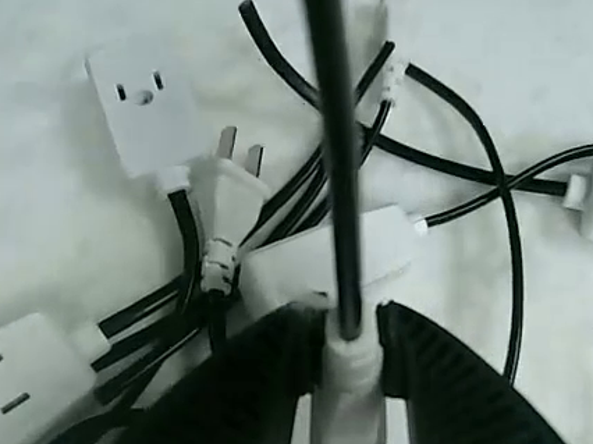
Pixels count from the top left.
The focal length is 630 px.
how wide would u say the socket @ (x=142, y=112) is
about 2.8 centimeters

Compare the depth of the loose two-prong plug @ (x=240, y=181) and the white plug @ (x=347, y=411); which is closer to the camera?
the white plug

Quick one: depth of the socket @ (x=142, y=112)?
about 20.1 centimeters

